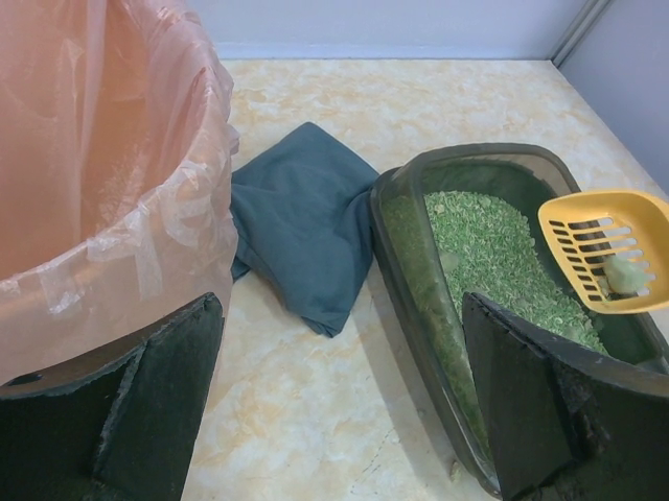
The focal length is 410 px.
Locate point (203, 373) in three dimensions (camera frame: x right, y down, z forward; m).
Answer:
(-0.044, 0.039, 0.130)

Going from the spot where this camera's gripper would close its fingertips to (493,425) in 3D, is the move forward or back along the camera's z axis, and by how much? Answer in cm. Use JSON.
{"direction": "back", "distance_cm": 3.2}

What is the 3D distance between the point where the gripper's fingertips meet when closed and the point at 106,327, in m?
0.095

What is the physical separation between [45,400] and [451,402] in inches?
12.84

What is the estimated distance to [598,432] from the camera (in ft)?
0.225

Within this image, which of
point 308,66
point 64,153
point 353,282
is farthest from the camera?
point 308,66

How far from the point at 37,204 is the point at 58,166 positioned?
0.109ft

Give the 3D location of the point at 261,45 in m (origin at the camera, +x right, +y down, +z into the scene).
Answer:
(-0.120, -0.317, 0.623)

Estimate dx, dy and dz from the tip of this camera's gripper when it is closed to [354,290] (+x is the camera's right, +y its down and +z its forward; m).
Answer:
(0.015, 0.022, 0.280)

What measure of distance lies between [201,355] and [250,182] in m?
0.325

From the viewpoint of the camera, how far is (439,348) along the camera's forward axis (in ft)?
1.148

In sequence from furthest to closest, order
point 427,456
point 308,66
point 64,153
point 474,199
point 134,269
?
point 308,66, point 474,199, point 427,456, point 64,153, point 134,269

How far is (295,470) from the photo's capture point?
0.340 metres

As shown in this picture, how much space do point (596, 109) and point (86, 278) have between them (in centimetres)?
95.2

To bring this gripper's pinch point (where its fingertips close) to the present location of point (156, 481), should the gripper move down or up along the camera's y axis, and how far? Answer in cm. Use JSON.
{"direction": "down", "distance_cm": 3.7}

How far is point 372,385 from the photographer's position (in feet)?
1.292

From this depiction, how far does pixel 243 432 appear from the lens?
1.136ft

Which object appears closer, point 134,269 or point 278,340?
point 134,269

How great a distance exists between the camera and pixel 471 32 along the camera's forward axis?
0.747m

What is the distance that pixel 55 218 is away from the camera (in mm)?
298

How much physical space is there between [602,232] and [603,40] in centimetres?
66.8

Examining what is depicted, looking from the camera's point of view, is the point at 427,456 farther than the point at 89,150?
Yes

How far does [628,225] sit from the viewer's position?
339 millimetres

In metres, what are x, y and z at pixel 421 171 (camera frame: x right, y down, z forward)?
(0.081, -0.079, 0.403)

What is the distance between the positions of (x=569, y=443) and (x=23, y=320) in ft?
0.539

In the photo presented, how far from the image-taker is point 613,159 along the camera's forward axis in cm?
70.6

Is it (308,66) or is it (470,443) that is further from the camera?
(308,66)
